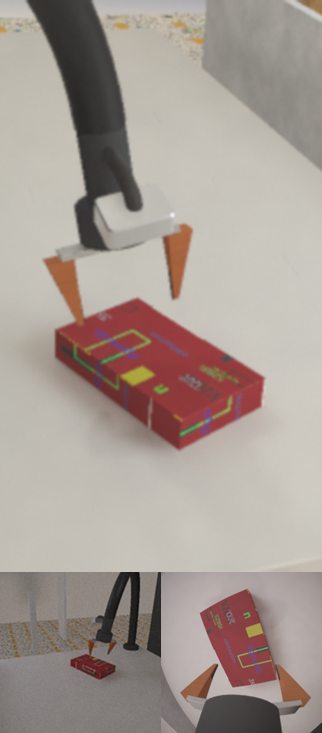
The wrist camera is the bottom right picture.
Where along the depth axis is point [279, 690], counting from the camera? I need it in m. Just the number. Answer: 0.226
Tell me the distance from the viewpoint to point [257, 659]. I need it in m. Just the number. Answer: 0.173
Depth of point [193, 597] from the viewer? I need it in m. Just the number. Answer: 0.193
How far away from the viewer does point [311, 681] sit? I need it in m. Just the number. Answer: 0.193
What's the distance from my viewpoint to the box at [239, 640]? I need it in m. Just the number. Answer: 0.168
